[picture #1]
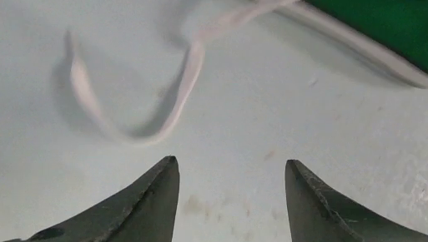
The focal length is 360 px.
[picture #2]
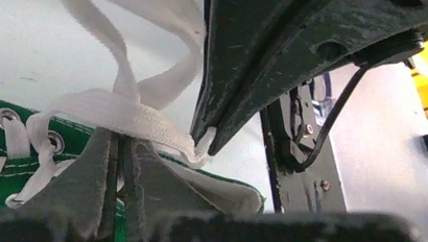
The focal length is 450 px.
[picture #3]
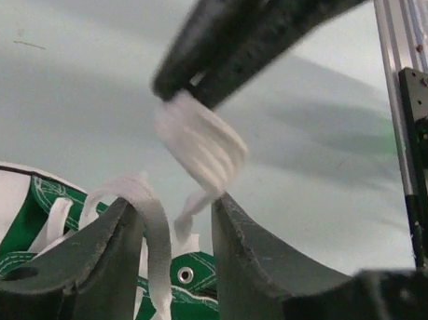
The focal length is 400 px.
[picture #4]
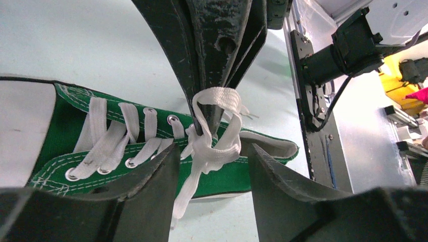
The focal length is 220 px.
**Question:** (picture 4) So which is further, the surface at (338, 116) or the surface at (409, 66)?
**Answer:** the surface at (409, 66)

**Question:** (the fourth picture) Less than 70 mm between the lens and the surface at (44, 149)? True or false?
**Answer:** false

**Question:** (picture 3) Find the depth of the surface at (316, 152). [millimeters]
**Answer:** about 406 mm

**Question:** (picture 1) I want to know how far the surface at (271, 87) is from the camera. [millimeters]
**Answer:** about 223 mm

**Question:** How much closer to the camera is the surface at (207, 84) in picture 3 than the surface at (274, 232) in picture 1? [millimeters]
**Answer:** 153 mm

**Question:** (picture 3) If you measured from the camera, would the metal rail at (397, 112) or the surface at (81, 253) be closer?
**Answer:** the surface at (81, 253)

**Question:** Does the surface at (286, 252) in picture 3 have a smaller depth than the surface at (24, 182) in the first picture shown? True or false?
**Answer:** true

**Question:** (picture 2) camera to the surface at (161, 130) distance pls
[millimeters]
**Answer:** about 125 mm

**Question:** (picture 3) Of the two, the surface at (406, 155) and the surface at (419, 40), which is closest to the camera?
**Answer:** the surface at (406, 155)

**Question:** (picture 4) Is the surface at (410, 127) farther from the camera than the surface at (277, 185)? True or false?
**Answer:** true

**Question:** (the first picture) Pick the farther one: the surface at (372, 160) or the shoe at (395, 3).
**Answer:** the surface at (372, 160)

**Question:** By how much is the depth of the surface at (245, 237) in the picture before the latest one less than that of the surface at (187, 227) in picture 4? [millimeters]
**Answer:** 103 mm

